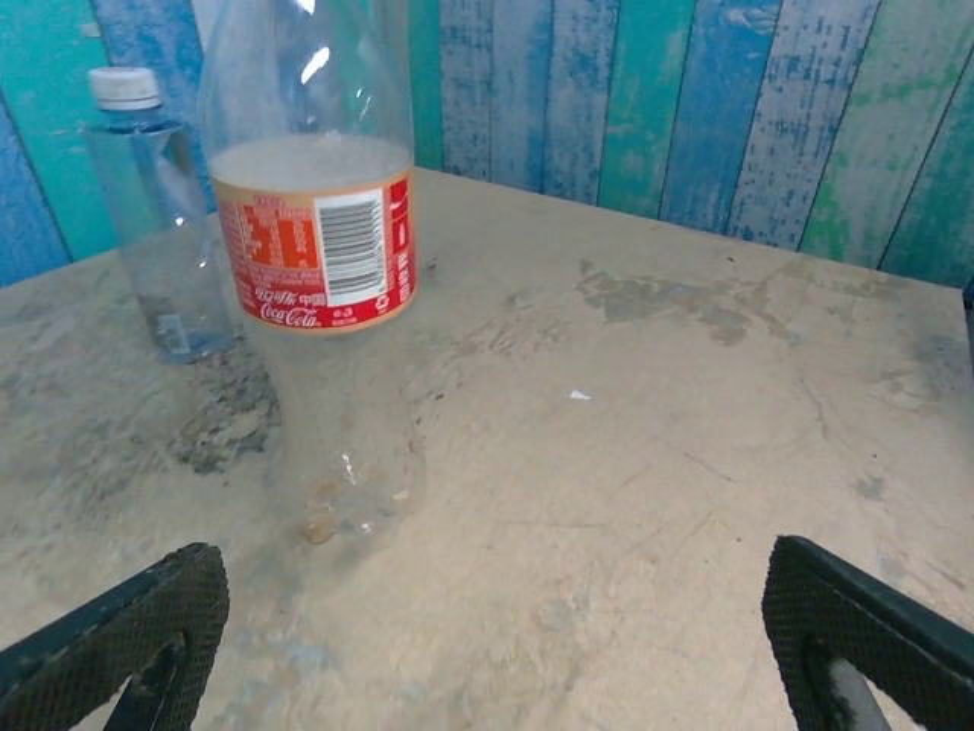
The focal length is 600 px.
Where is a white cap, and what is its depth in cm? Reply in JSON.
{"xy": [122, 87], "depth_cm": 32.1}
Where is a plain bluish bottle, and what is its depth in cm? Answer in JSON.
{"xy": [152, 229], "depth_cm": 35.7}
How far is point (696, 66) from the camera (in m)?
0.624
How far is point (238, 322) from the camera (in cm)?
46.3
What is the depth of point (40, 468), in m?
0.327
